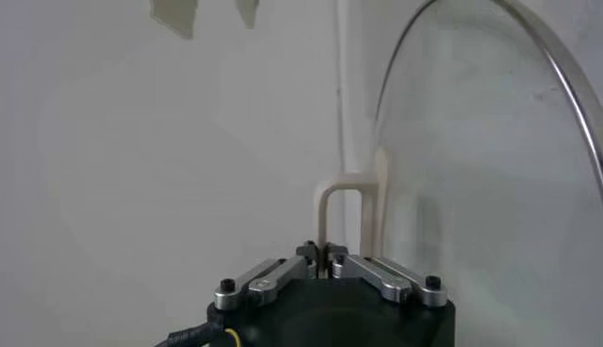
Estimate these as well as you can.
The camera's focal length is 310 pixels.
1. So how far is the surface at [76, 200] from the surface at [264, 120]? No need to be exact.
383 mm.
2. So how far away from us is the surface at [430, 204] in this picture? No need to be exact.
234 mm.
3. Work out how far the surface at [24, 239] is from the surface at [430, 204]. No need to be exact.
726 mm.
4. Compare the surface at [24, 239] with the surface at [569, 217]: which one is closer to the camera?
The surface at [569, 217].
